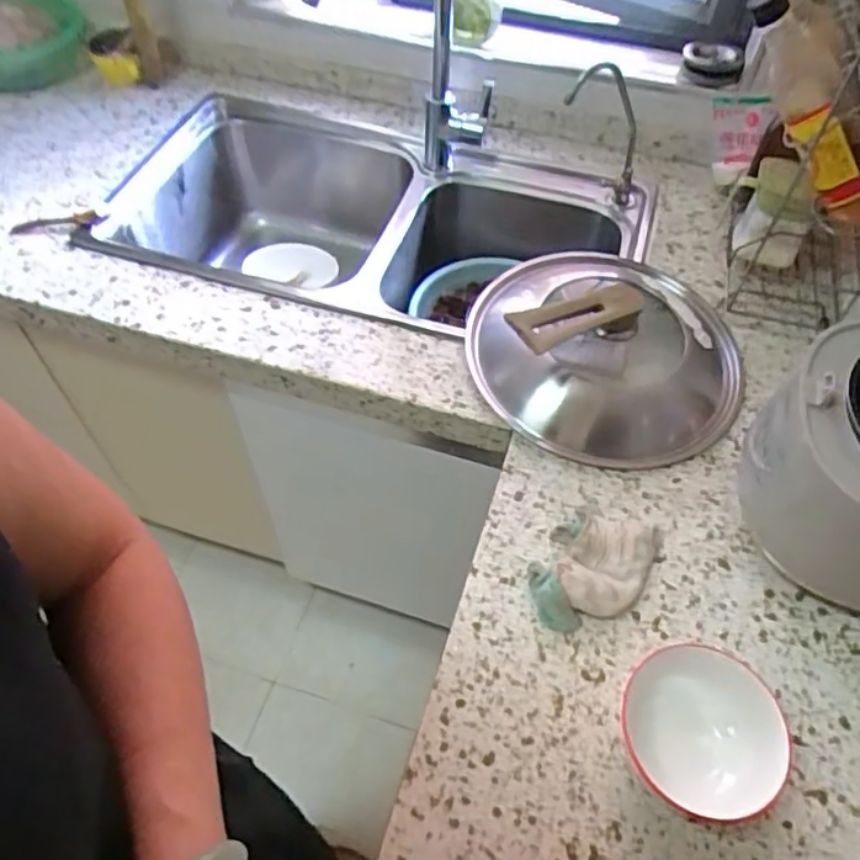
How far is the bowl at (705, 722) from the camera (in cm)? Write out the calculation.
Endpoints: (705, 644), (705, 821)
Real size ≈ 14.4 cm
Size in pixels = 821 - 644 = 177 px
Focal length ≈ 690 px
Depth = focal length × real size / size in pixels = 690 × 14.4 / 177 = 56.1 cm
